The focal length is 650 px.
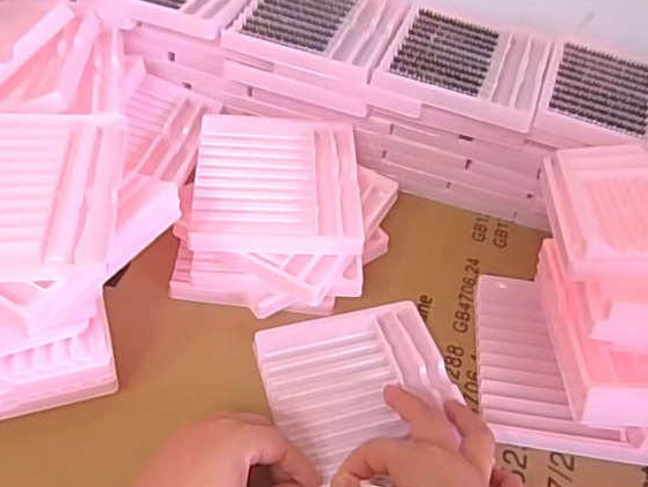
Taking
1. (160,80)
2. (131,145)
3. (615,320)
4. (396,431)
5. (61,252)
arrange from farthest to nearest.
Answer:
(160,80) → (131,145) → (396,431) → (615,320) → (61,252)

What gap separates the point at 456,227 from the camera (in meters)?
0.60

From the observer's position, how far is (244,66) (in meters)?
0.56

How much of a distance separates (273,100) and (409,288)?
8.30 inches

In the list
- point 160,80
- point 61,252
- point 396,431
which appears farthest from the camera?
point 160,80

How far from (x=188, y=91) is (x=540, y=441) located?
0.42 meters

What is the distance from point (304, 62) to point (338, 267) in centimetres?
18.0

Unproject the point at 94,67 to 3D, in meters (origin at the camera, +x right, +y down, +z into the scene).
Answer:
(-0.189, -0.145, 0.526)

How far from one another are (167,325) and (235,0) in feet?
0.97

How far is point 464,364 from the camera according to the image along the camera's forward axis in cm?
50.2

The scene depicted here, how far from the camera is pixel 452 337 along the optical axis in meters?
0.52

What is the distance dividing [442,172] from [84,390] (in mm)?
357

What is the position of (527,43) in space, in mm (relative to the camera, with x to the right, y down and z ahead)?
(182, -180, 588)

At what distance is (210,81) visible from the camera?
1.986 feet

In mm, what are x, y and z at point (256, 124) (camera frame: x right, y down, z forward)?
(-61, -105, 574)

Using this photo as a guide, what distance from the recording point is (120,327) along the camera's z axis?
0.48 metres

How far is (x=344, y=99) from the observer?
0.55 meters

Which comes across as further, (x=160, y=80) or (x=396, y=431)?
(x=160, y=80)

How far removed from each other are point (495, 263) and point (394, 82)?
0.18 m

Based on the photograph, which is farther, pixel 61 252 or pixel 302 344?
pixel 302 344

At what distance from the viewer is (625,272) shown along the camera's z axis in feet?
1.32

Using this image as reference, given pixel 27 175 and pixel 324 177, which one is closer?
pixel 27 175

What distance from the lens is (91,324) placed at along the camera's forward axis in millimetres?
417
